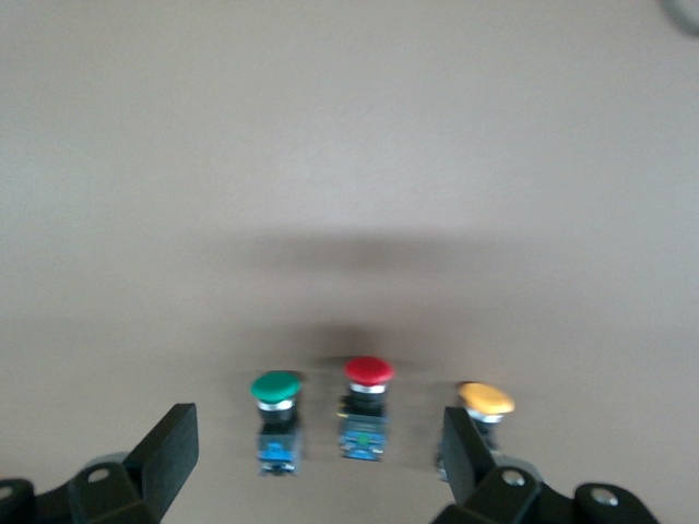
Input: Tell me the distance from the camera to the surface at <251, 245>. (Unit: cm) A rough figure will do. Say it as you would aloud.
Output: thirty-five centimetres
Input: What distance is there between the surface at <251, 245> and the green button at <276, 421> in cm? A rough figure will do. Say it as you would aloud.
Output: fifteen centimetres
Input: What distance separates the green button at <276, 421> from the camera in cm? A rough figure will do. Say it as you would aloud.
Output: thirty-four centimetres
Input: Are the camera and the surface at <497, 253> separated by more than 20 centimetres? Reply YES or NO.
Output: YES
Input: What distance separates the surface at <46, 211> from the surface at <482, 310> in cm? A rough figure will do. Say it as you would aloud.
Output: thirty-eight centimetres
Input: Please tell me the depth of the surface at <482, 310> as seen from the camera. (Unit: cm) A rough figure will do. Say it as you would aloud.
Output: thirty-five centimetres
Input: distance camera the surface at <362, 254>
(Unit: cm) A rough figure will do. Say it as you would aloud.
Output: thirty-five centimetres
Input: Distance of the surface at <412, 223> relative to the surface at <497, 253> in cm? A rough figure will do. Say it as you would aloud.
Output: seven centimetres
